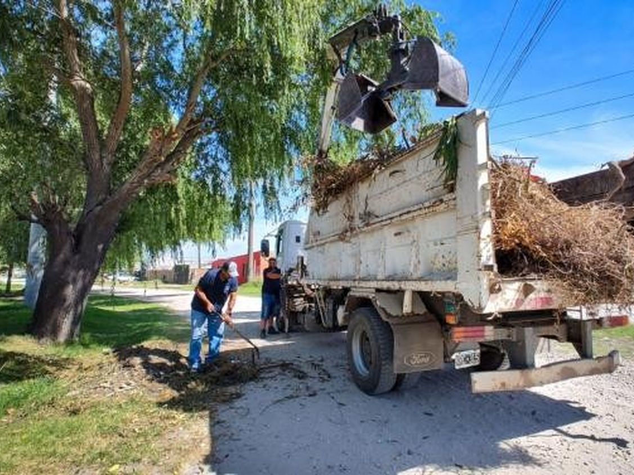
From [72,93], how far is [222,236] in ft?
15.9

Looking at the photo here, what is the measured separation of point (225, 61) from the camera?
799cm

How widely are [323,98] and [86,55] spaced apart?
4221 mm

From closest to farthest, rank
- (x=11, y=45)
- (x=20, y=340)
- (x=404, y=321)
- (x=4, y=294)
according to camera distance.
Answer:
(x=404, y=321) < (x=11, y=45) < (x=20, y=340) < (x=4, y=294)

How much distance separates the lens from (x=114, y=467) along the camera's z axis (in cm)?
370

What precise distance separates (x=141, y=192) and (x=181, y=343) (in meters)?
3.33

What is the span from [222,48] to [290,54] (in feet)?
3.59

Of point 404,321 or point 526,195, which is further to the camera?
point 404,321

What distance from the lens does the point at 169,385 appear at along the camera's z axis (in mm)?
5985

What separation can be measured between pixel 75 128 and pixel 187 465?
7737 millimetres

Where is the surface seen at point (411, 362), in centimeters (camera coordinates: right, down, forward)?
(94, 123, 461)

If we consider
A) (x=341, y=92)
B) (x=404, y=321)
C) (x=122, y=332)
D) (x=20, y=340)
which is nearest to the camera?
(x=404, y=321)

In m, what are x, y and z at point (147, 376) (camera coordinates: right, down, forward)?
(-2.17, 1.79, 6.34)

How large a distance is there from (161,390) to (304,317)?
11.9 ft

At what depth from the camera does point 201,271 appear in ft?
131

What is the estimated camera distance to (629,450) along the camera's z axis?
3567mm

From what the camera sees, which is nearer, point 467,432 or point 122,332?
point 467,432

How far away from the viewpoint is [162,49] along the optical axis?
8.22 m

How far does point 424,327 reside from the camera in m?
4.67

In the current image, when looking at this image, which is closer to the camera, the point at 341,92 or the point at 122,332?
the point at 341,92

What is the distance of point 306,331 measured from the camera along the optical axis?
9.39 metres

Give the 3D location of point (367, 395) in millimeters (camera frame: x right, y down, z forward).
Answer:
(568, 1772, 5291)

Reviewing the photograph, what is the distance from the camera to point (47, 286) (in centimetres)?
878
